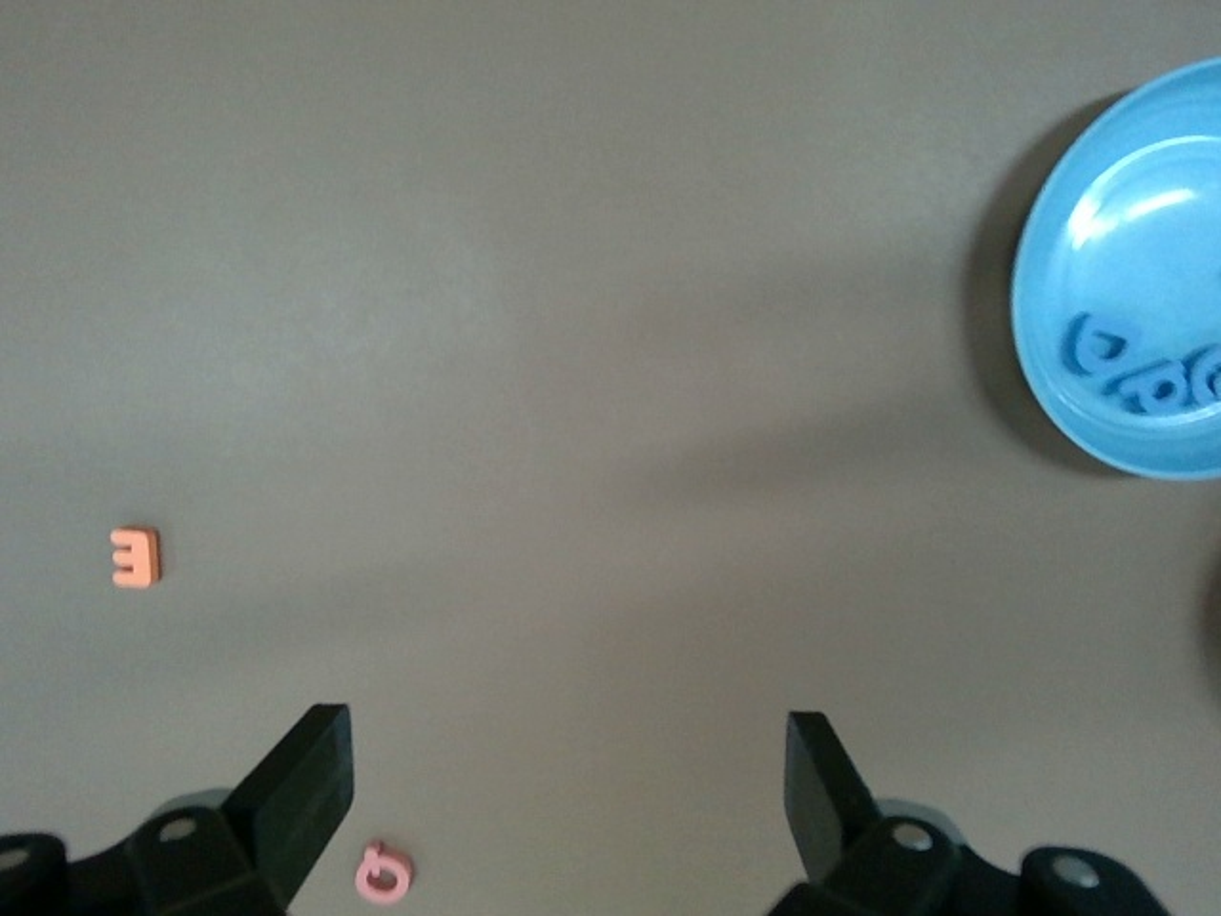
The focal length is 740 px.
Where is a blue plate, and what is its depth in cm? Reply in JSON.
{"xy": [1117, 271], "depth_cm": 37.5}
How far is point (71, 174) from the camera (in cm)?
36.1
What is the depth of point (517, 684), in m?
0.423
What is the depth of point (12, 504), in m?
0.396
